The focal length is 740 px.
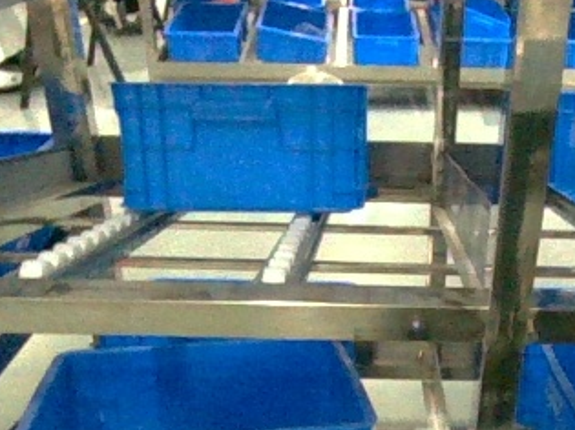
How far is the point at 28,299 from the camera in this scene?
28.08 inches

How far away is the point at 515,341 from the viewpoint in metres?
0.660

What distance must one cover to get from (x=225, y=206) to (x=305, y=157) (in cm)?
11.7

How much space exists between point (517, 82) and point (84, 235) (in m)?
0.544

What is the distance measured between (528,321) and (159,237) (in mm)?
534

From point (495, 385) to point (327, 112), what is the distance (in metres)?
0.397

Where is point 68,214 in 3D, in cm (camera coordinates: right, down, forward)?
(-32.5, 0.3, 118.4)

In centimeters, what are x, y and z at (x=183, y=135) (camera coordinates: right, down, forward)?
(-12.1, -9.2, 93.6)

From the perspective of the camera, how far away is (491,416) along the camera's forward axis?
70.0 centimetres

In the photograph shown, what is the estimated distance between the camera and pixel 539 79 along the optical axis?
0.570 m

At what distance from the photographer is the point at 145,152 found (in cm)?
94.2

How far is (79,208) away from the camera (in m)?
1.207

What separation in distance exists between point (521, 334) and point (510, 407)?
91 mm

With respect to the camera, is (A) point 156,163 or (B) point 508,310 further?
(A) point 156,163

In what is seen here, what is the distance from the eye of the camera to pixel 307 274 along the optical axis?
83.0 cm

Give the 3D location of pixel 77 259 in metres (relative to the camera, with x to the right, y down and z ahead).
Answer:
(-0.224, 0.051, 0.843)

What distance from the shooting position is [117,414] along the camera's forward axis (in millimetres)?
1121

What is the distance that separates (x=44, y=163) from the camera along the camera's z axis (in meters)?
1.217

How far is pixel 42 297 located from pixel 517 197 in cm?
43.8
